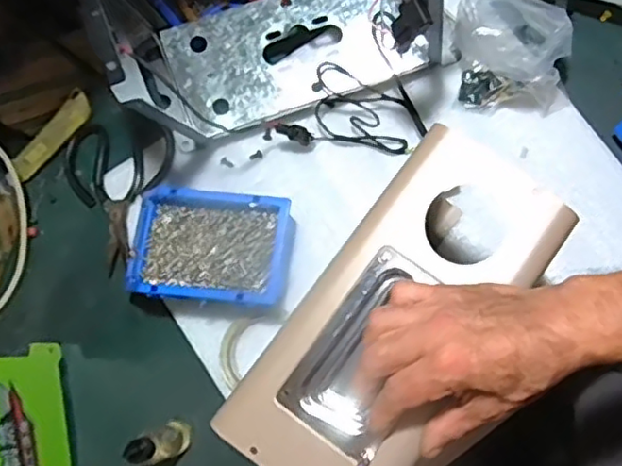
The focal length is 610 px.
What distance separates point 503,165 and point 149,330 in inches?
17.87

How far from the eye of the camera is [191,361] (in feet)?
2.46

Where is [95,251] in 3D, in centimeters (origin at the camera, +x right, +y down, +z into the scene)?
(-24.4, 1.9, 81.8)

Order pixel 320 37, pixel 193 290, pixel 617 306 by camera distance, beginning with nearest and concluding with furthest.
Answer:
pixel 617 306 → pixel 193 290 → pixel 320 37

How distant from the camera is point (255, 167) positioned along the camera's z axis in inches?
30.43

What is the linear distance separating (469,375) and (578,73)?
49.9cm

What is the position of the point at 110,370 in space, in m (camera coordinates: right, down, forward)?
(-0.212, 0.152, 0.773)

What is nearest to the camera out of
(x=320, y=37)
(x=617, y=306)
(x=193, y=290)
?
(x=617, y=306)

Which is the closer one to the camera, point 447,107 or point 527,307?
point 527,307

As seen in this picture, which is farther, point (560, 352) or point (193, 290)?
point (193, 290)

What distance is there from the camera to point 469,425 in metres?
0.40

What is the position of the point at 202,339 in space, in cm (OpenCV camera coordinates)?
(-11.3, 11.9, 75.2)

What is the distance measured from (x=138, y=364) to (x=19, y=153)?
11.65 inches

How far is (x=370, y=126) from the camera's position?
2.421 feet

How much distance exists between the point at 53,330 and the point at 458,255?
47.6cm

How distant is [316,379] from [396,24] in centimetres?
31.8

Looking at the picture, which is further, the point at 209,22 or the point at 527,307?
the point at 209,22

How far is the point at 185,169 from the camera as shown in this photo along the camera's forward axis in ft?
2.60

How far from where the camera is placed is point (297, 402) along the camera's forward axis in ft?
1.48

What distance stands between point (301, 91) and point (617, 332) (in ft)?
1.59

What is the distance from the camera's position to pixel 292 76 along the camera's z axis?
73.1 cm

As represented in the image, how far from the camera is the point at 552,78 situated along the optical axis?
2.171 ft

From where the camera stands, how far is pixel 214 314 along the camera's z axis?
2.468 ft
